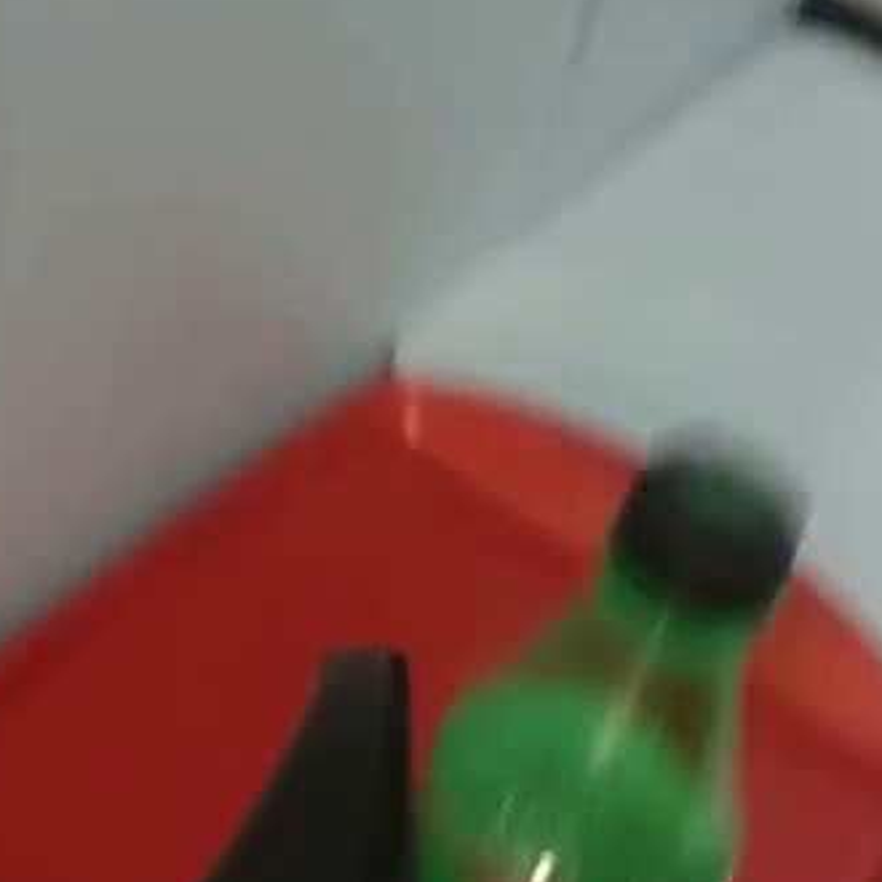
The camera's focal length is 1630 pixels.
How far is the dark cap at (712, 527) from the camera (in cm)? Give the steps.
Physical size ≈ 2.9 cm
Edges: (635, 489), (793, 568)
Apparent size = √((793 − 635)² + (568 − 489)²) = 177 px
Distance = focal length × physical size / apparent size = 1630 × 2.9 / 177 = 26.7 cm
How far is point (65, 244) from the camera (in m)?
0.444
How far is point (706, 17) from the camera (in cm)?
90.2
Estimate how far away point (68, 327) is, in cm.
47.1
